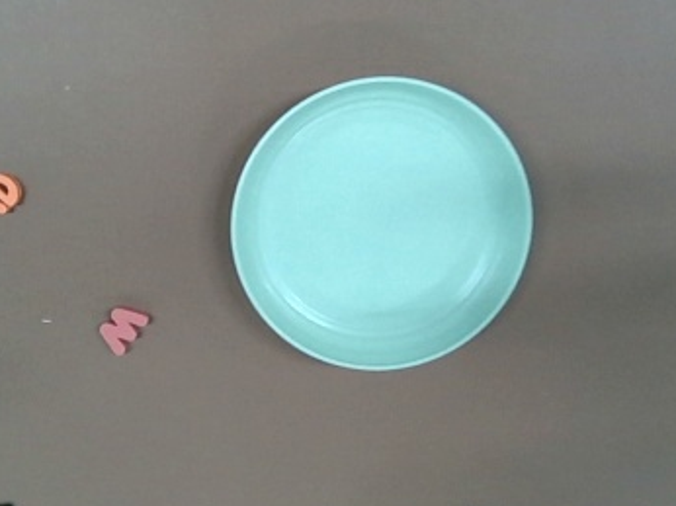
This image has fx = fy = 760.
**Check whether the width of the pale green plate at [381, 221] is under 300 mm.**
yes

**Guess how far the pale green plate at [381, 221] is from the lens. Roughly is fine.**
517 mm

